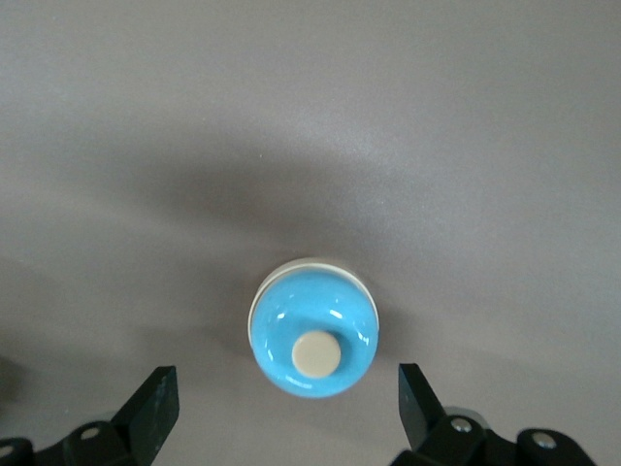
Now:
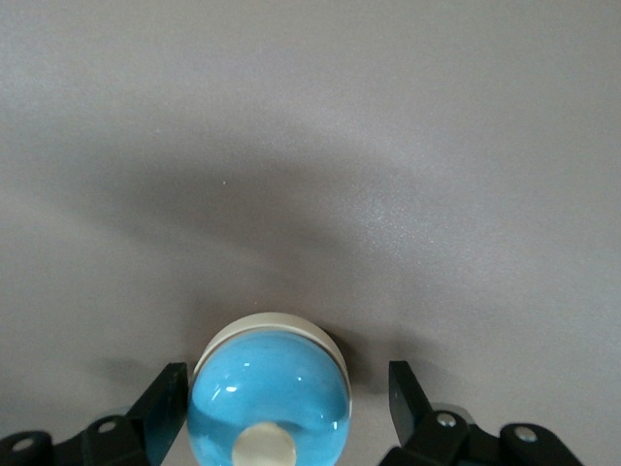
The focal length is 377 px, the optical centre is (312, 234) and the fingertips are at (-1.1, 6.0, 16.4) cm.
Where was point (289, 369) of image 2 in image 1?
[327, 294]
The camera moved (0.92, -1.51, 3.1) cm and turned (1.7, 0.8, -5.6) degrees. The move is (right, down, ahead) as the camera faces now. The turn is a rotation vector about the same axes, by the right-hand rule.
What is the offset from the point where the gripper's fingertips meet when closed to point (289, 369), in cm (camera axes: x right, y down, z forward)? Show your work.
In image 1: (327, 294)
Lens distortion: small
Corrected for the turn = (327, 294) rotated by (-1.7, -0.8, 5.6) degrees = (315, 306)
Parallax in y = 306 - 369 = -63 px
Pixels from centre = 306 - 234 = 72 px
Depth = (focal length · move down - pixels from centre · move ahead) / parallax = (377 · (-1.51) - 72 · 3.1) / (-63) = (-569.27 - 223.2) / (-63) = -792.47 / (-63) = 12.6 cm
Right of the camera = (x - centre x) · depth / focal length = (289 - 312) · 12.6 / 377 = -0.8 cm
Down from the camera = (y - centre y) · depth / focal length = (369 - 234) · 12.6 / 377 = 4.5 cm
Offset = (right, down, depth) - fingertips = (-0.8, 4.5, 12.6) - (-1.1, 6.0, 16.4) = (0.3, -1.5, -3.8) cm
Would the fingertips close on that exact spot? no
